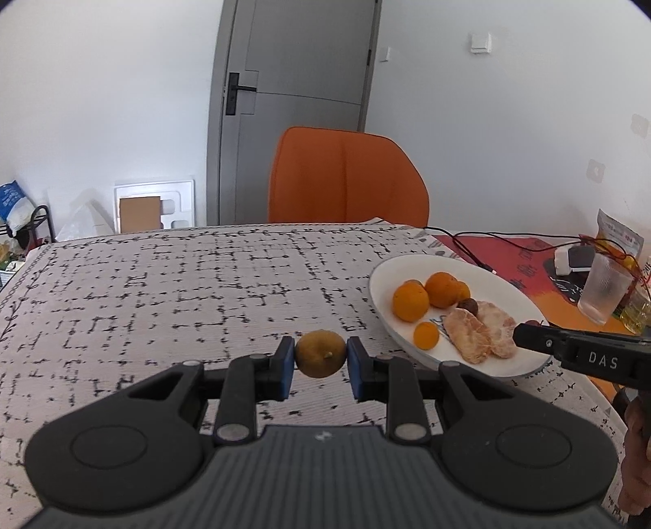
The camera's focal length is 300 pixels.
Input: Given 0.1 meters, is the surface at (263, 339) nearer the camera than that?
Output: No.
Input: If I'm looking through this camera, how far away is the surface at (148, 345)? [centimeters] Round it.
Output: Estimated at 22 centimeters.
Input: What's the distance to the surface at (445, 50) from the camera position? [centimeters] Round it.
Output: I'd say 95 centimeters.
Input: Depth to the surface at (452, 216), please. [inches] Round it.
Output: The depth is 44 inches.
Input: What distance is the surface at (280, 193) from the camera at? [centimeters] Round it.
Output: Roughly 64 centimeters.
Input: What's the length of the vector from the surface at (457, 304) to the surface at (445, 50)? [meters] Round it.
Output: I get 1.22 meters.
